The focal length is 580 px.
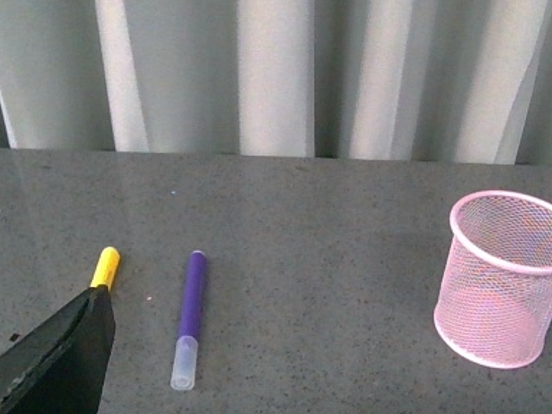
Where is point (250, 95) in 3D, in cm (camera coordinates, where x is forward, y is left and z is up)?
(63.7, 2.9, 12.3)

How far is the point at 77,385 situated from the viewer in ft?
0.285

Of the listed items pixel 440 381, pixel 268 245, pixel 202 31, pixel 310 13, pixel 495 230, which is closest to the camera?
pixel 440 381

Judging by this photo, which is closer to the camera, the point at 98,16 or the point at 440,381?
the point at 440,381

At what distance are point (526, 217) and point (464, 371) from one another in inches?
4.72

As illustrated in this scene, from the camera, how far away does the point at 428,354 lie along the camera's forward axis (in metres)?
0.419

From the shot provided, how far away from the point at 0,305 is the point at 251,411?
0.736 ft

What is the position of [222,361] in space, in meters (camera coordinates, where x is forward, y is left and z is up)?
(0.412, 0.038, -0.109)

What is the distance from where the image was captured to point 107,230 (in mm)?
545

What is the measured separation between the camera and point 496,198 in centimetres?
42.0

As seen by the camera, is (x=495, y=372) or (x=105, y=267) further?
(x=105, y=267)

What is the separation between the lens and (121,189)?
1.991 feet

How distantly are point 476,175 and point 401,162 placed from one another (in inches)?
3.38

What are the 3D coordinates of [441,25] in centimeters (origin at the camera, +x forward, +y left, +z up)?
(61.1, -17.9, 19.6)

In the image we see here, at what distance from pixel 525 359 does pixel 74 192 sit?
452 millimetres

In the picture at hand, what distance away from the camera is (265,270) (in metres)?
0.498

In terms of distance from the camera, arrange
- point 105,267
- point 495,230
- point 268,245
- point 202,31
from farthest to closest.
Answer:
point 202,31
point 268,245
point 105,267
point 495,230

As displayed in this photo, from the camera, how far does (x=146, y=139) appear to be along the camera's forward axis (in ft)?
2.164

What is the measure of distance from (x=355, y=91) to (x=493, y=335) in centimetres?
33.4

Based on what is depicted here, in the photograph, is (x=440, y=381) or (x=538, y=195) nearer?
(x=440, y=381)

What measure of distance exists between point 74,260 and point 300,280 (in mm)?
199

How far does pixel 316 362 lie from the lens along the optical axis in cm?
41.2

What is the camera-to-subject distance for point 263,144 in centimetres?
66.8
